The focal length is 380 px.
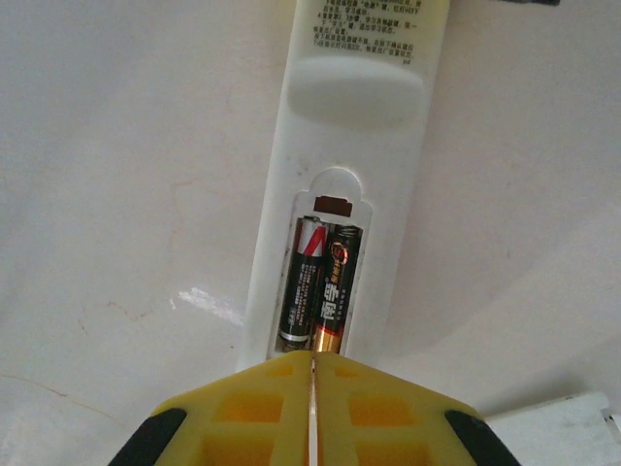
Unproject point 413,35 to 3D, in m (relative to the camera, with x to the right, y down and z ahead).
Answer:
(0.031, -0.059, 0.113)

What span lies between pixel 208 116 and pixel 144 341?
0.095 meters

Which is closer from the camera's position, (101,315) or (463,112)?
(463,112)

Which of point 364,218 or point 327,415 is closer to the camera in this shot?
point 327,415

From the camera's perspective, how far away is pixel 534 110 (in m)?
0.126

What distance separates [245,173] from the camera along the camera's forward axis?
0.474ft

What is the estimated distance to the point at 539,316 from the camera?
131 mm

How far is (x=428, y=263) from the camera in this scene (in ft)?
0.445

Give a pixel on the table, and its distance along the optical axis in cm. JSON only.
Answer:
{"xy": [117, 194], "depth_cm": 15.4}

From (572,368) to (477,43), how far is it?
11.6 centimetres

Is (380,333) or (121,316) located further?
(121,316)

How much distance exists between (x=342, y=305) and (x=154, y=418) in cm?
7.3

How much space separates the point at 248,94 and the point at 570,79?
0.358 feet

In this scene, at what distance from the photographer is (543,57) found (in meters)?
0.124

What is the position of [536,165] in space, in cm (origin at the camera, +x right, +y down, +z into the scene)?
(7.6, -2.3, 12.7)

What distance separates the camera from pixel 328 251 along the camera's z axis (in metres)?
0.125

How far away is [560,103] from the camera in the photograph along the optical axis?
0.407 ft

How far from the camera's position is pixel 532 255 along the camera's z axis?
0.130 meters
